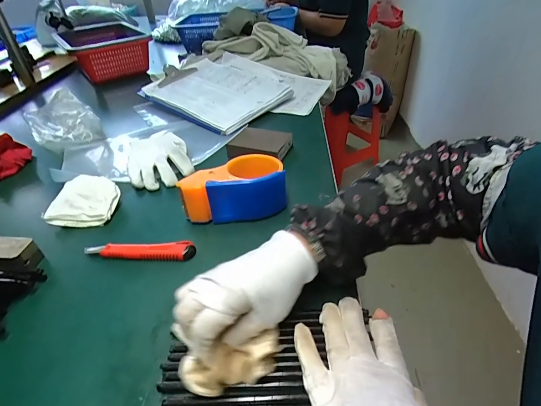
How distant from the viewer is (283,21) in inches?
51.27

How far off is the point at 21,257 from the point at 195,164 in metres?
0.278

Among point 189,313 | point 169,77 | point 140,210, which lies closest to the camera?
point 189,313

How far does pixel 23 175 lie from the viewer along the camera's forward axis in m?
0.574

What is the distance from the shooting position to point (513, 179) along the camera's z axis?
24.0 centimetres

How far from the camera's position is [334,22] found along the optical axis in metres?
1.391

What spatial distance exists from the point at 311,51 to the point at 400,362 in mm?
889

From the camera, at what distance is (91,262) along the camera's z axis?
1.252 feet

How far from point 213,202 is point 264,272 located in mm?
170

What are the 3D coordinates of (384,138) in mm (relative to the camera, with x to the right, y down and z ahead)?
(865, -492, 2390)

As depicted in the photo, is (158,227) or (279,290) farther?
(158,227)

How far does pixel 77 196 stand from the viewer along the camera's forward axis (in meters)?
0.455

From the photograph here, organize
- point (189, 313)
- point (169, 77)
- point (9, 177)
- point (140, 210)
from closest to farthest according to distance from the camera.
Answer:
point (189, 313)
point (140, 210)
point (9, 177)
point (169, 77)

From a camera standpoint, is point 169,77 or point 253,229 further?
point 169,77

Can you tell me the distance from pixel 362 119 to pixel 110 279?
246.9 cm

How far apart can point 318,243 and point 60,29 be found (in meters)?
1.336

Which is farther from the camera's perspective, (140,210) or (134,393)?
(140,210)

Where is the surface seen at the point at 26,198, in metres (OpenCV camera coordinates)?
(-0.450, -0.009, 0.581)

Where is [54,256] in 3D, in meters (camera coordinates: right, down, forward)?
(-0.275, 0.069, 0.402)

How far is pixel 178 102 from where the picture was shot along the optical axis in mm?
724

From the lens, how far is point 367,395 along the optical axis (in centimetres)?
21.7

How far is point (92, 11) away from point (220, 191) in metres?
1.324

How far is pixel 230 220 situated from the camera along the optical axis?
0.420 m
